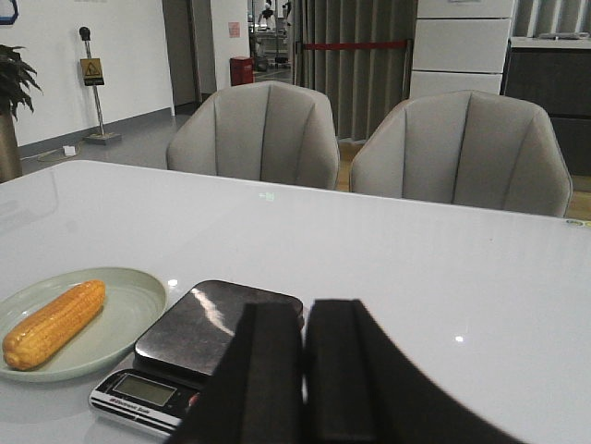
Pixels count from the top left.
Operator: Let me know how far beyond point column 324, row 317 point column 165, row 300 sits along the viewing direction.
1) 426 millimeters
2) 107 millimeters
3) 213 millimeters
Robot: 1
Operator: Which of these is closer to the viewer: point column 317, row 149 or point column 207, row 214?
1) point column 317, row 149
2) point column 207, row 214
Robot: 2
Operator: What's the depth to point column 439, row 131?
1) 1860 millimeters
2) 1136 millimeters
Robot: 2
Operator: Say how far point column 317, row 149 is from point column 54, row 191.
1) 611 millimeters
2) 995 millimeters
Robot: 1
Operator: How far from point column 328, row 109 is point column 324, row 317?
1) 1159 millimeters
2) 791 millimeters
3) 1698 millimeters
4) 2487 millimeters
Robot: 1
Operator: Of the two, point column 328, row 109 and point column 54, row 191, which is closest to the camera?
1) point column 328, row 109
2) point column 54, row 191
Robot: 2
